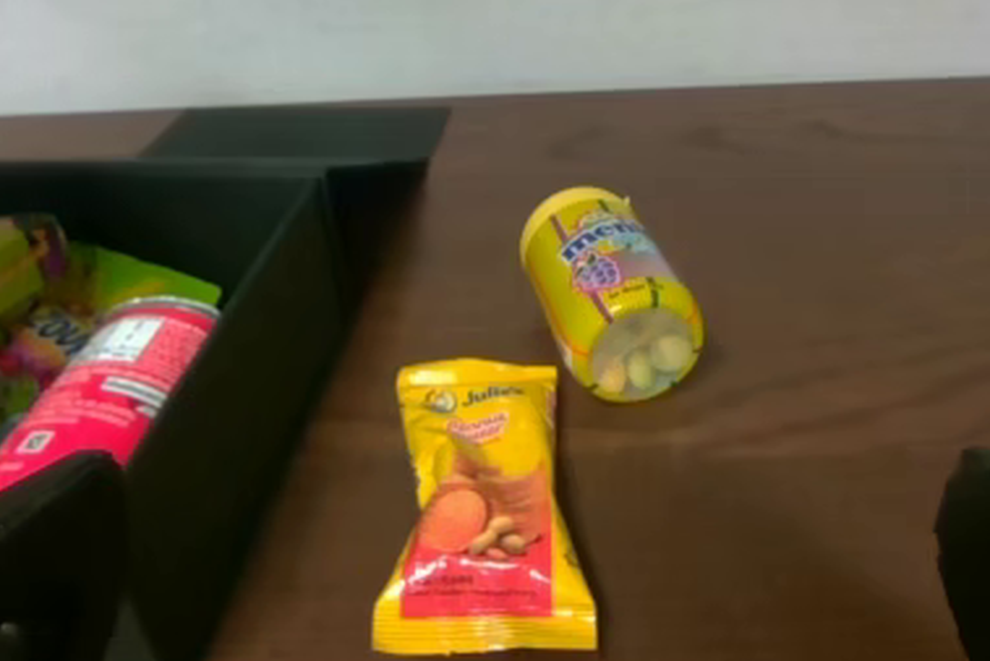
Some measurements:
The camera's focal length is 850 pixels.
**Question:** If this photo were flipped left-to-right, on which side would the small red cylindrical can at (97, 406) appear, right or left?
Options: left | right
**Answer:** right

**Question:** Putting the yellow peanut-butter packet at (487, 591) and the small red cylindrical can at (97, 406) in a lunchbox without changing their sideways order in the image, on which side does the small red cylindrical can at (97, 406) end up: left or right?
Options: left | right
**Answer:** left

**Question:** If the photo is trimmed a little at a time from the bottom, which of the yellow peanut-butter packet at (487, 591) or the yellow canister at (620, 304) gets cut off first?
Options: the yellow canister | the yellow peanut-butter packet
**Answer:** the yellow peanut-butter packet

